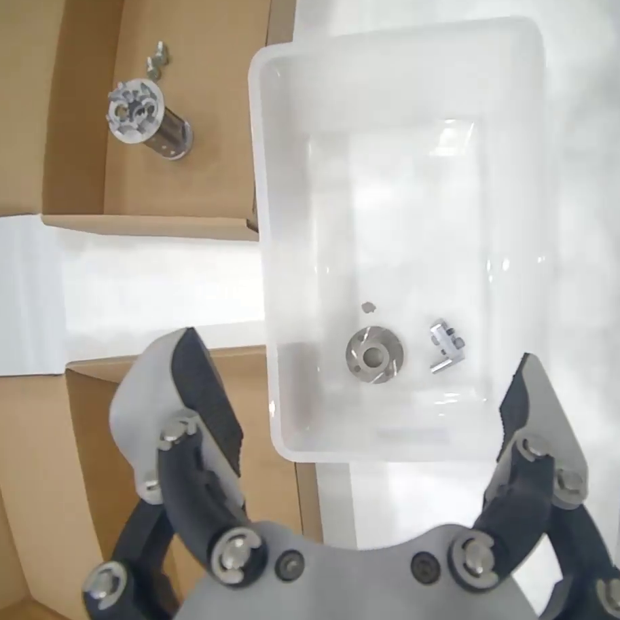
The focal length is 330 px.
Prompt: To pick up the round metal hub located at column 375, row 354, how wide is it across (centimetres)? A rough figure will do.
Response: 6 cm

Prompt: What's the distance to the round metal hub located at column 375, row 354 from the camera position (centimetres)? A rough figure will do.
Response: It's roughly 31 cm from the lens.

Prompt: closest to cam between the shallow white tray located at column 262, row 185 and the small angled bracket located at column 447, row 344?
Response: The shallow white tray is closest.

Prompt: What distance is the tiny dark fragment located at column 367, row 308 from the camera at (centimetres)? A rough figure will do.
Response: Around 31 cm.

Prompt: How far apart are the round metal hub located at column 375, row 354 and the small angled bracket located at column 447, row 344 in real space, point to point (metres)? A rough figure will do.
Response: About 0.07 m apart.

